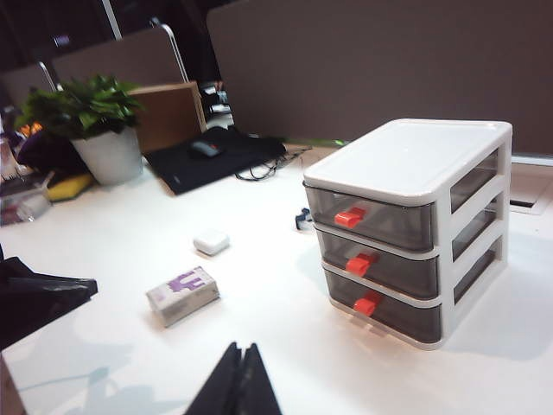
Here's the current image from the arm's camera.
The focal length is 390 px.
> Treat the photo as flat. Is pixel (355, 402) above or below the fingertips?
Below
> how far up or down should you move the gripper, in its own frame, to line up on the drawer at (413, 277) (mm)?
Down 144 millimetres
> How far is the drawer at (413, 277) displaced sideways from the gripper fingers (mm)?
Right 117 millimetres
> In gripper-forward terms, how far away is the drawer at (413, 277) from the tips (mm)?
~194 millimetres
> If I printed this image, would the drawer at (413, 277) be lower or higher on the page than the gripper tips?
Higher
